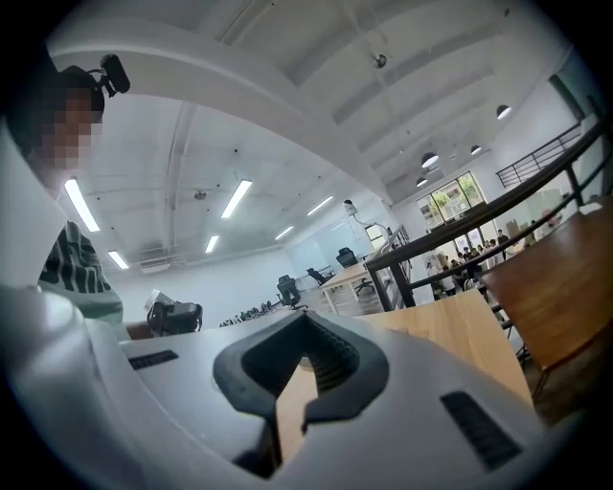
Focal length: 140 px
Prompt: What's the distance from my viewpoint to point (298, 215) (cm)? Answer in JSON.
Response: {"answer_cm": 651.1}

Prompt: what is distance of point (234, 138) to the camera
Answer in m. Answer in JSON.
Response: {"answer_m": 2.079}

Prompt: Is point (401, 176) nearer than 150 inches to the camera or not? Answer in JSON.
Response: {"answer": false}

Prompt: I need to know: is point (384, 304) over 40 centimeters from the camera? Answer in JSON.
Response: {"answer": true}

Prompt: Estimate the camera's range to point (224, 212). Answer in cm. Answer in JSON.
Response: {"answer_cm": 270.8}

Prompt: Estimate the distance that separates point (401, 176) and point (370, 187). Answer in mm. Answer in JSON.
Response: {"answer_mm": 4724}

